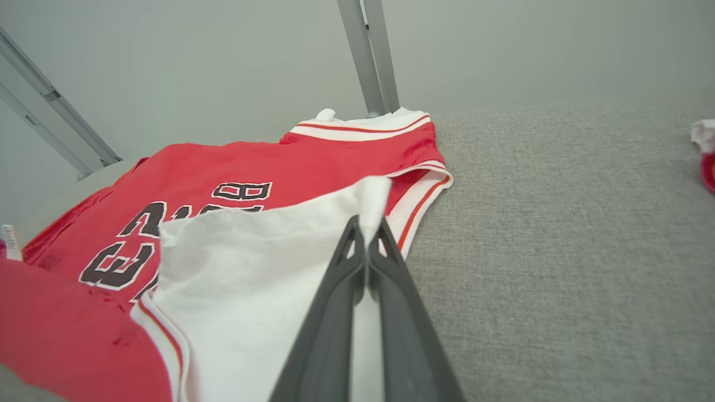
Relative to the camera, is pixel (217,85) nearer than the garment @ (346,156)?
nope
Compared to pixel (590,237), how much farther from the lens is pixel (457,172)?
62 mm
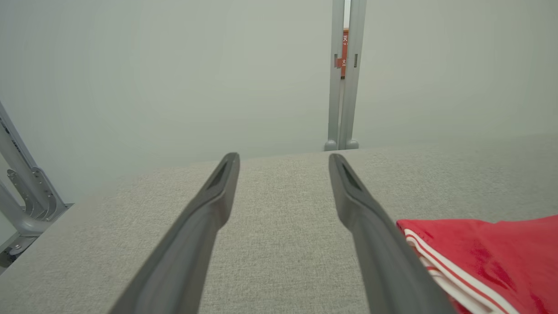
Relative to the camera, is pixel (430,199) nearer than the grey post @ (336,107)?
yep
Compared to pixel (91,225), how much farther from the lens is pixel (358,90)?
352 mm
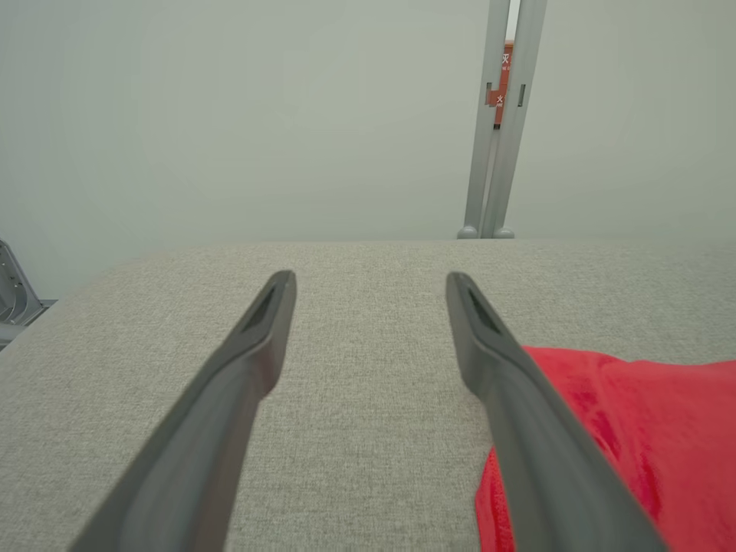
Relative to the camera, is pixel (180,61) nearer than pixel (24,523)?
nope
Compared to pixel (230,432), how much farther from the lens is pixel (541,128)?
570 mm
